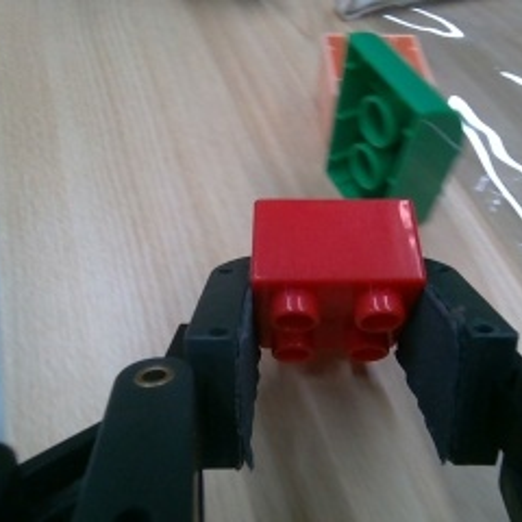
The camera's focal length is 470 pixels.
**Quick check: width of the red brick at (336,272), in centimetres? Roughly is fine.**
~3cm.

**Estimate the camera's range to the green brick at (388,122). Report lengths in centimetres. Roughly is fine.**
~11cm.

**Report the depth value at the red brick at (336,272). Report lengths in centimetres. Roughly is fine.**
~8cm.

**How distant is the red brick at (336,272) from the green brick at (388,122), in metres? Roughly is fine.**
~0.05m.

